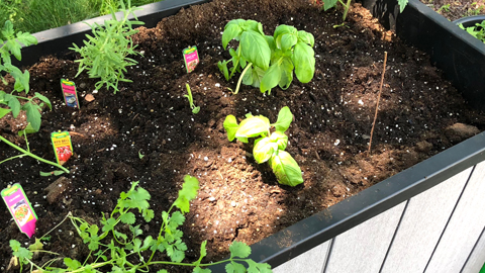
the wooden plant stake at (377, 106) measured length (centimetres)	17.7
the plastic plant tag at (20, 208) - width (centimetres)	3.0
